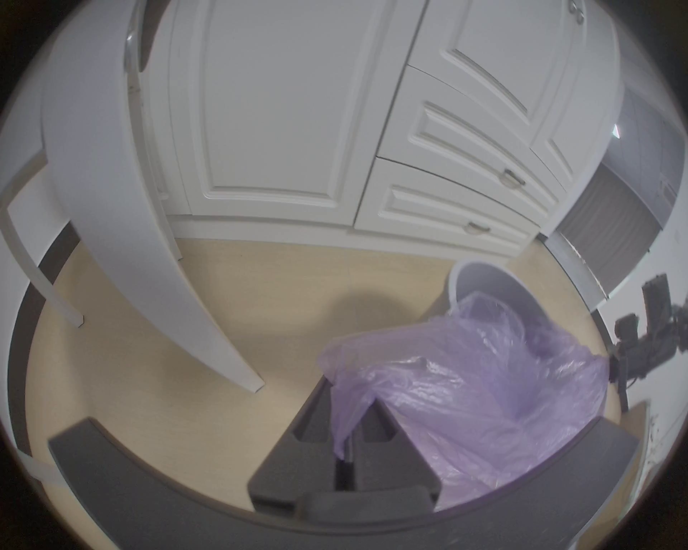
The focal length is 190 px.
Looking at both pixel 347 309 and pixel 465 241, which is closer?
pixel 347 309

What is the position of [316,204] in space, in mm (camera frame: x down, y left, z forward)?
(-159, 61, 403)

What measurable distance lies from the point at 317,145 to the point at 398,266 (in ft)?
1.26

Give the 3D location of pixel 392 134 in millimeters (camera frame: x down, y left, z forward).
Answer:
(-268, -93, 293)

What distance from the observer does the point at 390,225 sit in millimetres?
471

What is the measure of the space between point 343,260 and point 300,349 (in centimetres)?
26.3

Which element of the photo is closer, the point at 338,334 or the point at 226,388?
the point at 226,388

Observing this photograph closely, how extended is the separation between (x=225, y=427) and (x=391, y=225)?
549 mm

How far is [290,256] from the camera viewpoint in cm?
46.4

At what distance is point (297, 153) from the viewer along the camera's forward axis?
30.7cm

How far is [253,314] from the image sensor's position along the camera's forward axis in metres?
0.35

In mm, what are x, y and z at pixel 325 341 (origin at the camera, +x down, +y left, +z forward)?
(128, 35, 348)

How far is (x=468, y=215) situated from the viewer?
0.47m

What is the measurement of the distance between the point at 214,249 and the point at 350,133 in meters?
0.42

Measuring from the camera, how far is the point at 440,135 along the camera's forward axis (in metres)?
0.29

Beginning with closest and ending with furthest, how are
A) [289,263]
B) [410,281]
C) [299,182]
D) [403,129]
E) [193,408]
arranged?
[193,408] < [403,129] < [299,182] < [289,263] < [410,281]

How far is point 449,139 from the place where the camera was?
300 millimetres

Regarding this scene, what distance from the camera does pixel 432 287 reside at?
515 millimetres

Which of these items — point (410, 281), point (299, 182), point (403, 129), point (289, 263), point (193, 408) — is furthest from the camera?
point (410, 281)

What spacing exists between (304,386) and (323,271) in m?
0.27

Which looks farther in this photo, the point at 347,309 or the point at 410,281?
the point at 410,281

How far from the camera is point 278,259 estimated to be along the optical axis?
1.478 feet

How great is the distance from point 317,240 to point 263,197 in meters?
0.18
